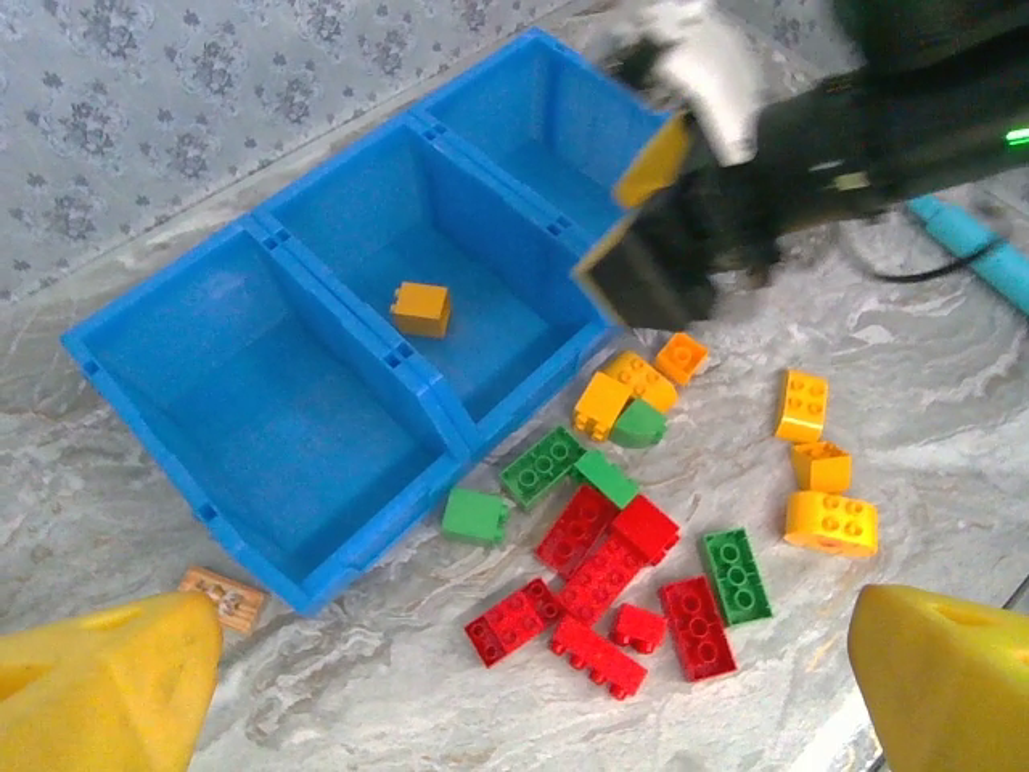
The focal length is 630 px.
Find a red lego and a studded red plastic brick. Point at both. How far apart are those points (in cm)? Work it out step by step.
Red lego: pixel (613, 668), depth: about 40.7 cm
Studded red plastic brick: pixel (695, 620), depth: about 43.4 cm
Gap across the image: about 6.4 cm
Depth gap = 43.4 - 40.7 = 2.7 cm
Straight-line distance = sqrt(gap across the image^2 + depth gap^2) = sqrt(6.4^2 + 2.7^2) = 6.9 cm
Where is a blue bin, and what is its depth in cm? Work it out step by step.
Position in the image: (309, 427)
Edges: (313, 170), (515, 426)
Span in the image = sqrt((515 - 313)^2 + (426 - 170)^2) = 326 px
True span: about 25.0 cm
Depth = focal length * true span / span in the image = 630 * 25.0 / 326 = 48.3 cm
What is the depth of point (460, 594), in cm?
45.5
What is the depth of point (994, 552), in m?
0.473
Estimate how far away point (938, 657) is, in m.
0.074
